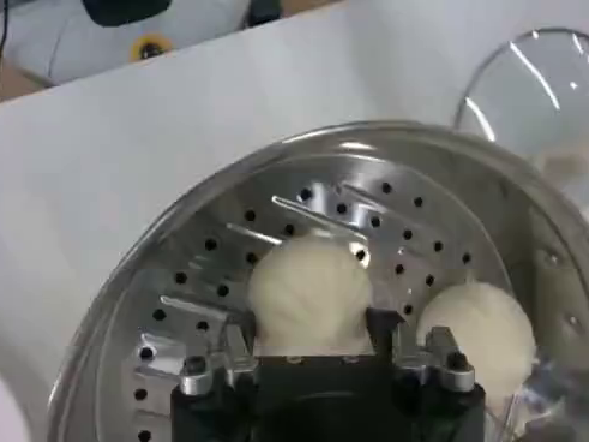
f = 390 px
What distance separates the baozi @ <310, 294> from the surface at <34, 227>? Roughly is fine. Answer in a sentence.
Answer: From the baozi @ <310, 294> to the surface at <34, 227> it is 0.27m.
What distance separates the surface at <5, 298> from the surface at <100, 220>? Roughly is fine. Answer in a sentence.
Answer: From the surface at <5, 298> to the surface at <100, 220> it is 0.10m.
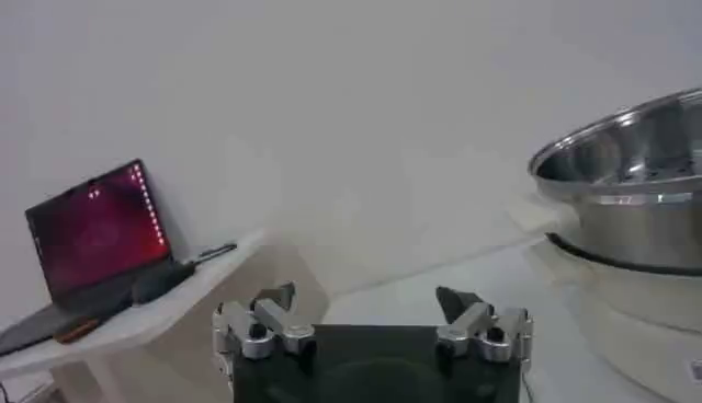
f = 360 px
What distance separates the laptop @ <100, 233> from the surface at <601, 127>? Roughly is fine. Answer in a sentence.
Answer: From the laptop @ <100, 233> to the surface at <601, 127> it is 1.06m.
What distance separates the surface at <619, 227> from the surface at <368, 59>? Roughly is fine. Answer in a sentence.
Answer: From the surface at <619, 227> to the surface at <368, 59> it is 0.54m.
